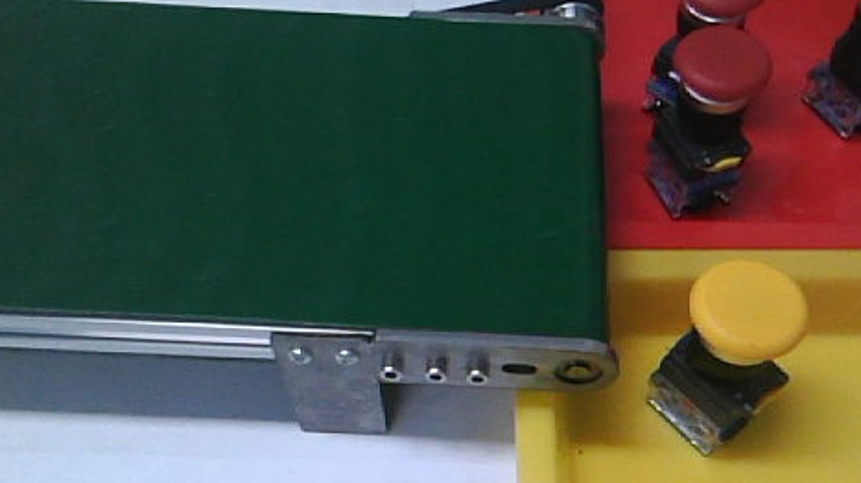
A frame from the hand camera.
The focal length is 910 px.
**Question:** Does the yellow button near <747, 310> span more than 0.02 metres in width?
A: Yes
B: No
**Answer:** A

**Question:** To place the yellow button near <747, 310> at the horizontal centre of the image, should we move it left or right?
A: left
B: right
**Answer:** A

